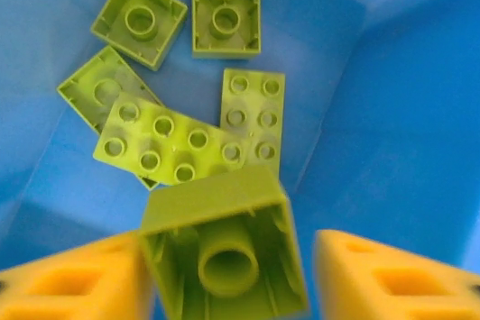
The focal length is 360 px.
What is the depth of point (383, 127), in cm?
13.8
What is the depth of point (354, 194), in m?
0.138
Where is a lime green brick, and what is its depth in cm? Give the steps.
Pixel: (218, 238)
Opposite edges: (150, 271), (295, 235)
Apparent size = sqrt((295 - 150)**2 + (271 - 235)**2) = 149 px
Actual size ~ 3.3 cm
Depth = focal length * actual size / apparent size = 360 * 3.3 / 149 = 8.0 cm
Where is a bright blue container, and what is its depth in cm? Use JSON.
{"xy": [392, 1], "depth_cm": 17.6}
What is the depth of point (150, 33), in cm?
15.9
